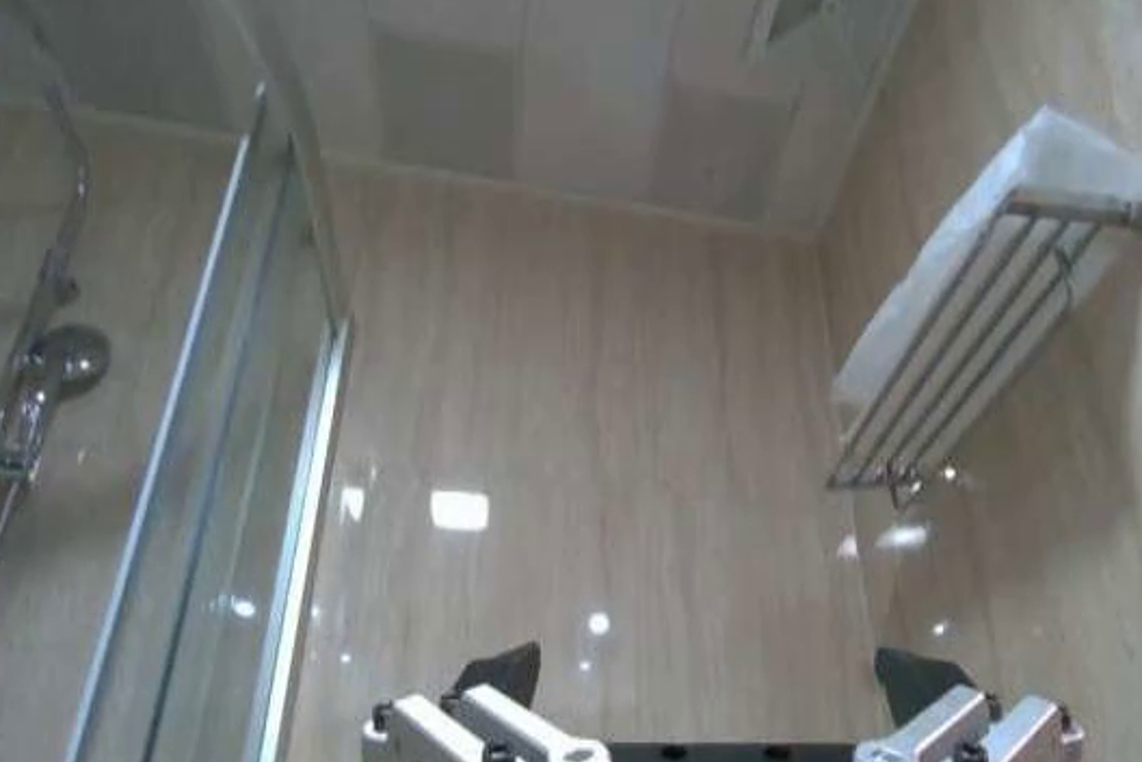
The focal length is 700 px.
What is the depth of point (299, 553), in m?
1.188
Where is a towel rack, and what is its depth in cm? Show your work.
Pixel: (976, 314)
Endpoints: (840, 488), (1090, 195)
Size in the image = sqrt((1090 - 840)**2 + (488 - 195)**2) = 385 px
Actual size ~ 55.8 cm
Depth = focal length * actual size / size in the image = 700 * 55.8 / 385 = 101.5 cm
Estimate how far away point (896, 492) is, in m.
1.355
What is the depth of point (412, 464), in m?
1.326
